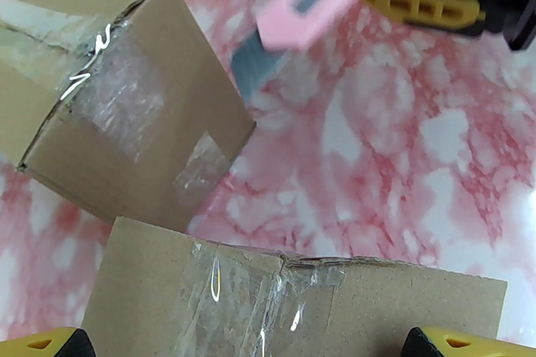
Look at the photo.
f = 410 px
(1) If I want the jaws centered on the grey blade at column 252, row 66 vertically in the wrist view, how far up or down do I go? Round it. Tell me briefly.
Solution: Target offset 4 centimeters up.
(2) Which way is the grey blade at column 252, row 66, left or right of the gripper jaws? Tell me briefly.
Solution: Should be right.
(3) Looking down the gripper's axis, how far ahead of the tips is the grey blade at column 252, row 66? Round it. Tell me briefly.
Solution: 8 centimeters in the pointing direction.
